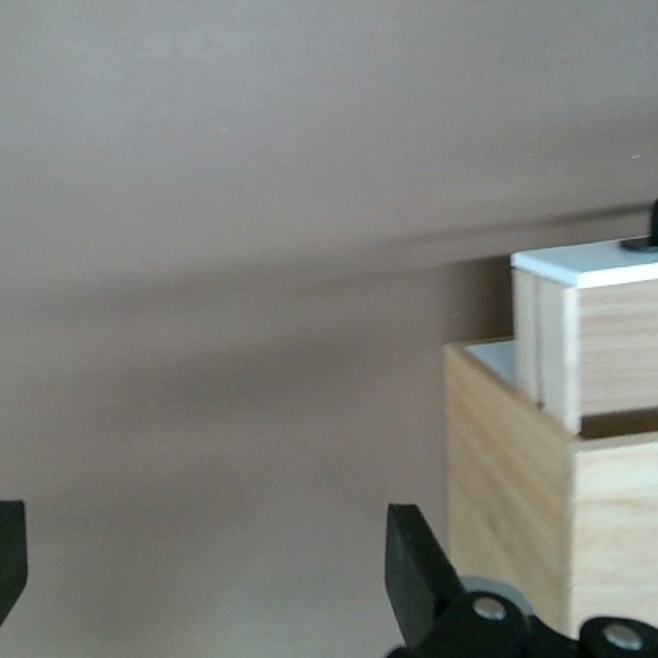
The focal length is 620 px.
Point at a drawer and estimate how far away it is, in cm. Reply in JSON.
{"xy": [654, 334], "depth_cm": 37.7}
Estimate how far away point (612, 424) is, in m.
0.39
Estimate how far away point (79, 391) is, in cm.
53.6
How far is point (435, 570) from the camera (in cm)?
11.7
